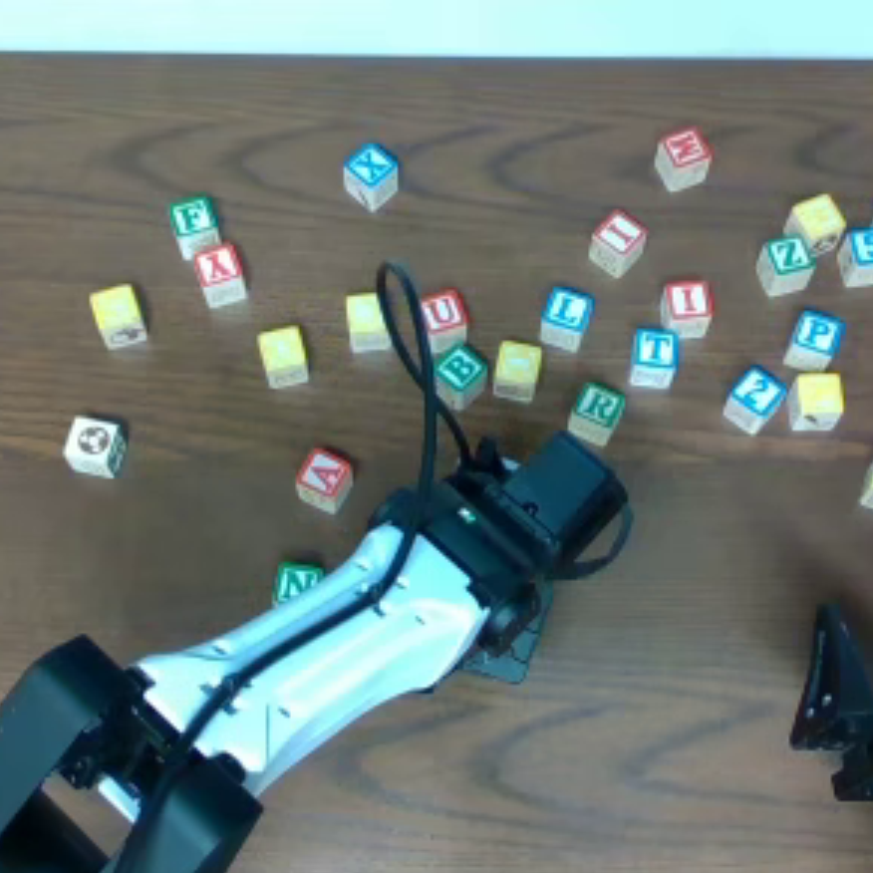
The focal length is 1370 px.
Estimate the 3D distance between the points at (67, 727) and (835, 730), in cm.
41.1
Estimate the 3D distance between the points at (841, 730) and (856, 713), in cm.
1.3
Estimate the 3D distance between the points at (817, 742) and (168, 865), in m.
0.399
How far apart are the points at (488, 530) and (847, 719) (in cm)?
21.6
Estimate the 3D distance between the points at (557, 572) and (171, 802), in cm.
31.3
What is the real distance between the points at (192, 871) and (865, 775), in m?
0.405
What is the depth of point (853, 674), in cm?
70.9
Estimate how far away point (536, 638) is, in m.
0.799
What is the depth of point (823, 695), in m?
0.747
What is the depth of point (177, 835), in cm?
43.9
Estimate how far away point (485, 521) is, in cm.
63.3
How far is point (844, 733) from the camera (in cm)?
70.2
